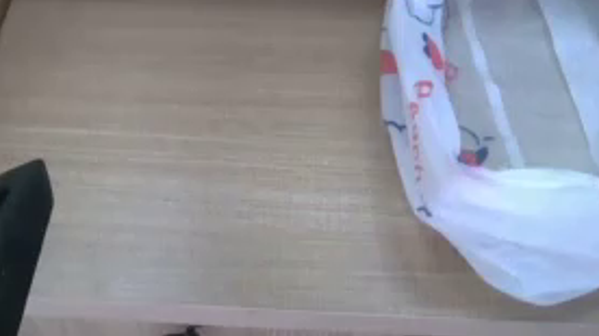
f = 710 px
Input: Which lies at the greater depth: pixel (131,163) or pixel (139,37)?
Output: pixel (139,37)
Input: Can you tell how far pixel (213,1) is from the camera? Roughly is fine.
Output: 0.59 m
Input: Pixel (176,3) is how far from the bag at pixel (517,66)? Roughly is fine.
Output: 0.27 m
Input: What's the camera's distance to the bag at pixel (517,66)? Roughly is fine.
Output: 0.56 m
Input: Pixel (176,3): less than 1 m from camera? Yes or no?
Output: yes
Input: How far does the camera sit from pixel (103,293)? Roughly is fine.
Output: 0.43 m
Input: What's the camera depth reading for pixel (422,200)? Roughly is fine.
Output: 0.44 m
